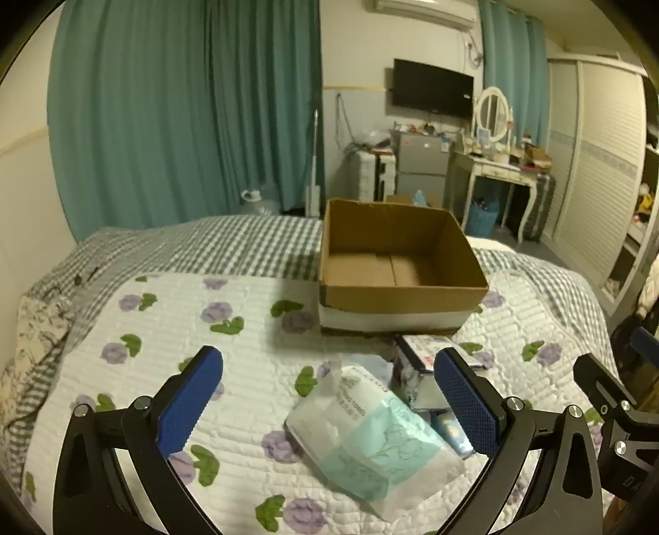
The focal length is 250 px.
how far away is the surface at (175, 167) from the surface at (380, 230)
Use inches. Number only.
56.8
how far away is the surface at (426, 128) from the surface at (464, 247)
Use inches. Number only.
67.3
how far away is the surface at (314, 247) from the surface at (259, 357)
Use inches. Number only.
9.4
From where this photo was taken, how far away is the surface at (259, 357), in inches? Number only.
12.3
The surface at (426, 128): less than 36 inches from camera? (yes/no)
no
